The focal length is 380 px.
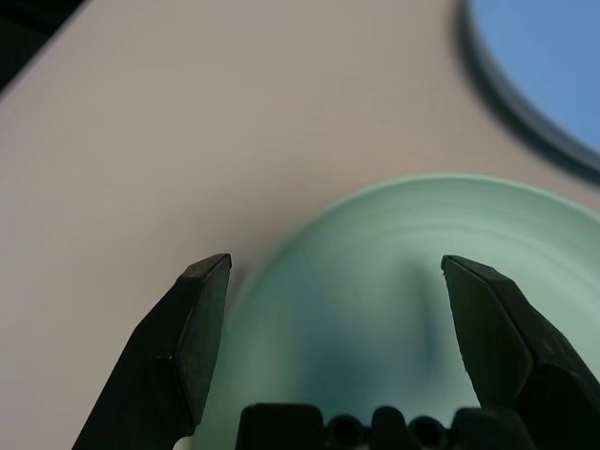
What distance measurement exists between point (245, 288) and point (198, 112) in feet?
0.301

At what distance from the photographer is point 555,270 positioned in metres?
0.163

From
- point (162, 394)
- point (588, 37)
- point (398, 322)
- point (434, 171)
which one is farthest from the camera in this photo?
point (588, 37)

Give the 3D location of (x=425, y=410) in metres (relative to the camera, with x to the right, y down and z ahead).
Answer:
(0.048, 0.070, 0.139)

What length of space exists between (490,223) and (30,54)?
0.815ft

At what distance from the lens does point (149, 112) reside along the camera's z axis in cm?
18.3

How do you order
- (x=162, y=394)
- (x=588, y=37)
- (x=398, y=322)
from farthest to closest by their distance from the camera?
(x=588, y=37), (x=398, y=322), (x=162, y=394)

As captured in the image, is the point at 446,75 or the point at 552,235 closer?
the point at 552,235

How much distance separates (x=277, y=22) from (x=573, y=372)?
211 mm

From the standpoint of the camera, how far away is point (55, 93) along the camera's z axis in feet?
0.608

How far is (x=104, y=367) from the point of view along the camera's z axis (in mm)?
139

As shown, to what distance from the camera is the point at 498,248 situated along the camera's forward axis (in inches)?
6.53

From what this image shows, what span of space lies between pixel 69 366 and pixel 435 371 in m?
0.140

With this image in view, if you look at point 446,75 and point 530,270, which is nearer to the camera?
point 530,270

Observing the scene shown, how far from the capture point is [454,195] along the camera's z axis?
0.175m

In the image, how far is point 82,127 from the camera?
0.179m

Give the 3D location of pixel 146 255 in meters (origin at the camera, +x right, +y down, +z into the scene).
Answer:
(-0.064, 0.013, 0.156)

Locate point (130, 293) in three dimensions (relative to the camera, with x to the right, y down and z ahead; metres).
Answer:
(-0.068, 0.027, 0.150)

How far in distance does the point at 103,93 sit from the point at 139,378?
0.167m

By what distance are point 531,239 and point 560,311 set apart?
0.108ft

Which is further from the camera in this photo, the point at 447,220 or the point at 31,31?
the point at 31,31

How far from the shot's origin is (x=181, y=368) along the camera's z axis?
0.075 meters

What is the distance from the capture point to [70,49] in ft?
0.646
